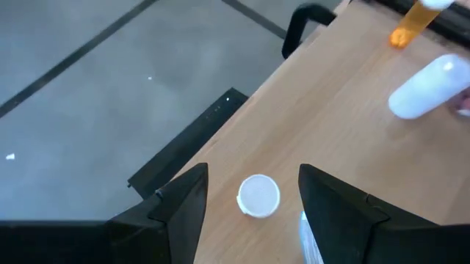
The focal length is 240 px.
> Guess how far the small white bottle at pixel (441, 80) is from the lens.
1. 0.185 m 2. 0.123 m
1.
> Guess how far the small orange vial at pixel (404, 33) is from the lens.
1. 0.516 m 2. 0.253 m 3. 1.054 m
2.
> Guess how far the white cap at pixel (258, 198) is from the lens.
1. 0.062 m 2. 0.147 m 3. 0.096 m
2.
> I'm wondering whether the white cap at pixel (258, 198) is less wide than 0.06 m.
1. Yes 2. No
1.
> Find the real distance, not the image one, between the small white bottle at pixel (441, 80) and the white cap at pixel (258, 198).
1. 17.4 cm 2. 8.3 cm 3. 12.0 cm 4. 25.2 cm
1.
